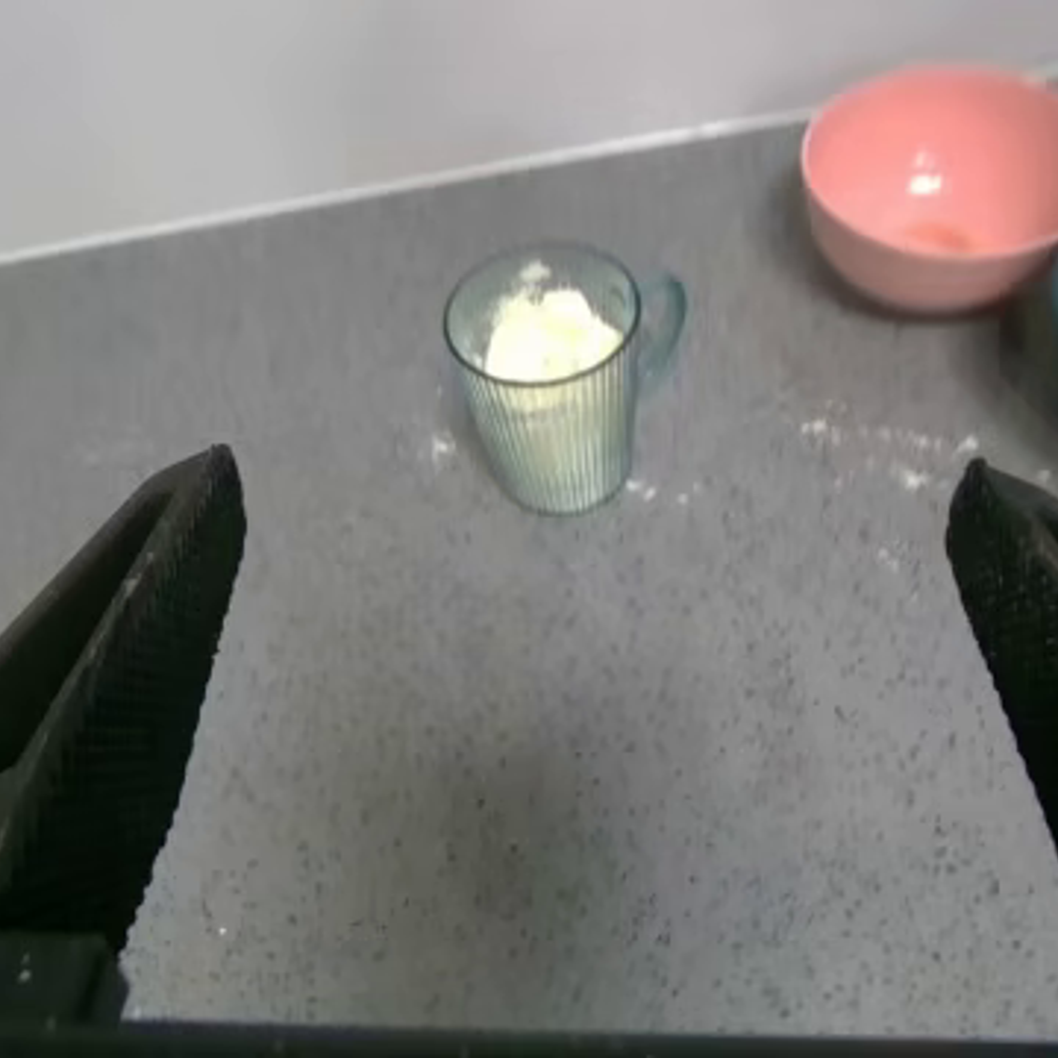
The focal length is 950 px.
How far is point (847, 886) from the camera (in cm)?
36.5
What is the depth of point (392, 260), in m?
0.597
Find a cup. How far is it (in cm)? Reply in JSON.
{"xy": [551, 421], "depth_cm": 40.1}
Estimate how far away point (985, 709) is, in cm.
39.4
